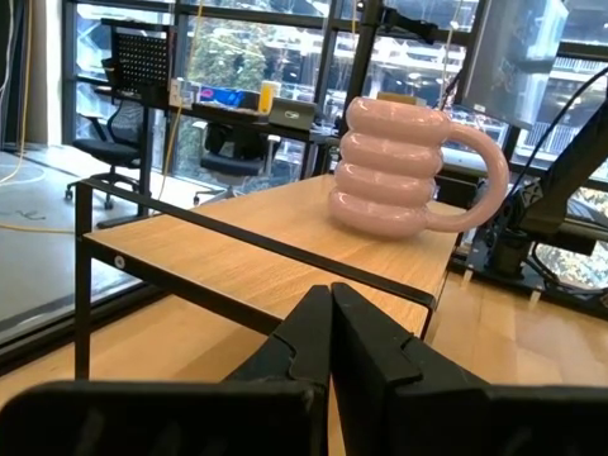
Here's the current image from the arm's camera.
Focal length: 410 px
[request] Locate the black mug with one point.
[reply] There isn't a black mug in this view.
[request] Do you have the mug in sight?
[reply] Yep.
